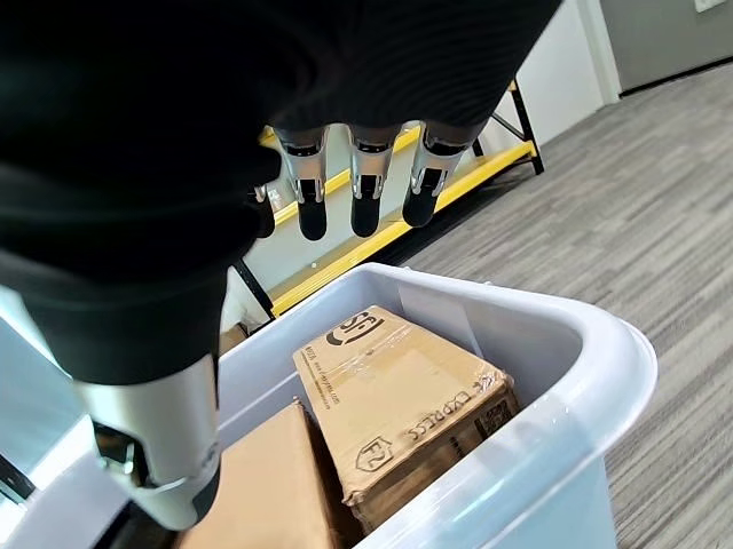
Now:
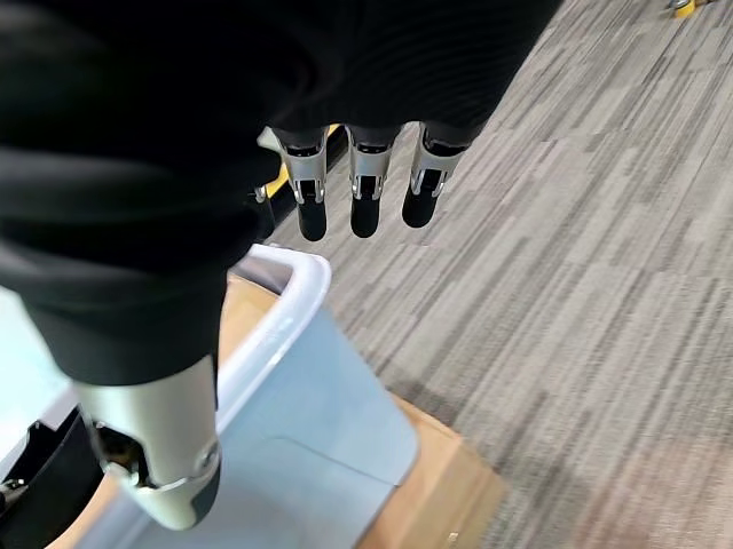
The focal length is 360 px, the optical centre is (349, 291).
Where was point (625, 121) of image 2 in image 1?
out of view
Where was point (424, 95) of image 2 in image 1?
on the gripper
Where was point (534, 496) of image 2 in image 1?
out of view
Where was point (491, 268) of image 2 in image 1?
[685, 377]
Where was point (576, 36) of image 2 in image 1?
out of view
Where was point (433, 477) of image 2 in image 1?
out of view
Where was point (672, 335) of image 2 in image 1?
out of view
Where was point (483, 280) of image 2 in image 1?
[672, 391]
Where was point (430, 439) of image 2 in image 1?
out of view
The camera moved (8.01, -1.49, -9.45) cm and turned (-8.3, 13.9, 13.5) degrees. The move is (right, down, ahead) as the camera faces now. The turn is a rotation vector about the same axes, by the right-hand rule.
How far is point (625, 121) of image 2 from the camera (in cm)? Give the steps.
Match in image 1: out of view, so can't triangulate
Depth ≈ 87.6 cm
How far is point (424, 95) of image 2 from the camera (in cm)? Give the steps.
Match in image 1: it moves with the camera, so can't triangulate
Depth ≈ 7.5 cm
